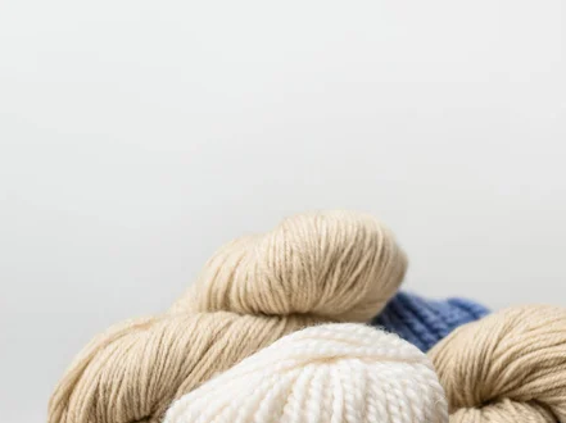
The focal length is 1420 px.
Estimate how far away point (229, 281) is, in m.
0.77
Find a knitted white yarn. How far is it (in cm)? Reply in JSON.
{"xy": [318, 391], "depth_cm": 63.5}
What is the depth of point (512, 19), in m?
1.03
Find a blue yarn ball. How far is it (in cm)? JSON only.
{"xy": [426, 318], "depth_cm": 88.5}
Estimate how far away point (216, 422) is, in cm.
63.8
